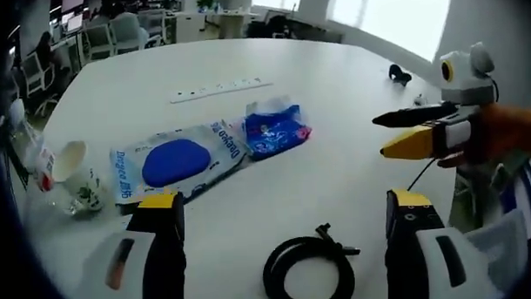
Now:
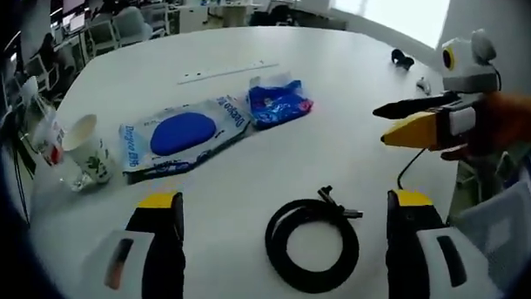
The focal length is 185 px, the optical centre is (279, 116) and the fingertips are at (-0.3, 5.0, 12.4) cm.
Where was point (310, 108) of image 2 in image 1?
[308, 135]
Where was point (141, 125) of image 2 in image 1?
[132, 150]
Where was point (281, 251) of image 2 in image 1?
[279, 286]
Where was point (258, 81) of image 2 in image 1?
[254, 107]
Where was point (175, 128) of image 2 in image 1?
[168, 157]
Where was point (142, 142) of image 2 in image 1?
[134, 170]
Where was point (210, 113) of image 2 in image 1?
[204, 141]
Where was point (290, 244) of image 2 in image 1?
[287, 279]
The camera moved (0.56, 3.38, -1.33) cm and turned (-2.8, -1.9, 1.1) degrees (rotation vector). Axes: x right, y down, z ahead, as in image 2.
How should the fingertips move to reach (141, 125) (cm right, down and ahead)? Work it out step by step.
Same point in image 1: (132, 150)
Lens distortion: too large to triangulate
Depth ~ 24.9 cm
Right of the camera ~ -23.4 cm
Down from the camera ~ 1.4 cm
From the fingertips = (right, down, depth) - fingertips = (-23.4, 1.4, 24.9) - (-0.3, 5.0, 12.4) = (-23.1, -3.6, 12.5) cm
Would closing now pinch that exact spot? no
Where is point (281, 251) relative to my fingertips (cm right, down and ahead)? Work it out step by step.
Same point in image 1: (279, 286)
Lens distortion: too large to triangulate
Depth ~ 15.1 cm
Right of the camera ~ 0.2 cm
Down from the camera ~ 13.7 cm
From the fingertips = (right, down, depth) - fingertips = (0.2, 13.7, 15.1) - (-0.3, 5.0, 12.4) = (0.5, 8.7, 2.7) cm
Would closing now pinch that exact spot? no
